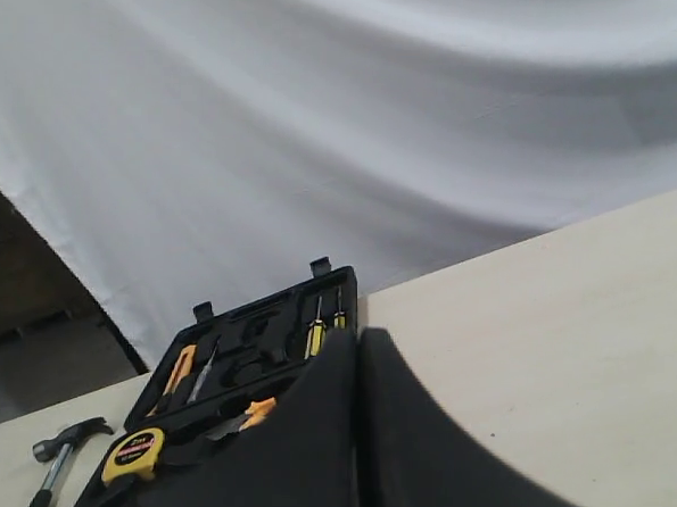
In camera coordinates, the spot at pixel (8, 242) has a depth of 3.52m.
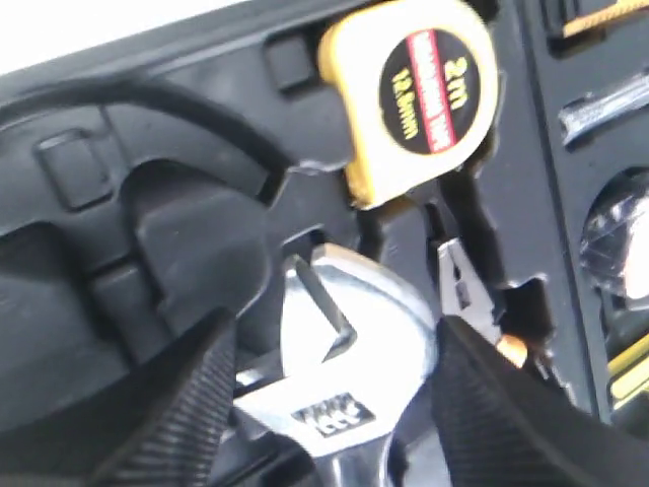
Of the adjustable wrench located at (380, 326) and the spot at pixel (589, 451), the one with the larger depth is the adjustable wrench located at (380, 326).
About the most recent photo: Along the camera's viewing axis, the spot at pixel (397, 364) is 0.12m out.
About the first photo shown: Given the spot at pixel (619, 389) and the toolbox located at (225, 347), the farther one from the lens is the toolbox located at (225, 347).
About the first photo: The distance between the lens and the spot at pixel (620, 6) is 0.79m.
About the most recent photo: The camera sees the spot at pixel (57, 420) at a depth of 0.07m.
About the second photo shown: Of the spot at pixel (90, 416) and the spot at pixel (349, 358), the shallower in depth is the spot at pixel (90, 416).
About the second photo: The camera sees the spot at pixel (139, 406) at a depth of 0.07m.
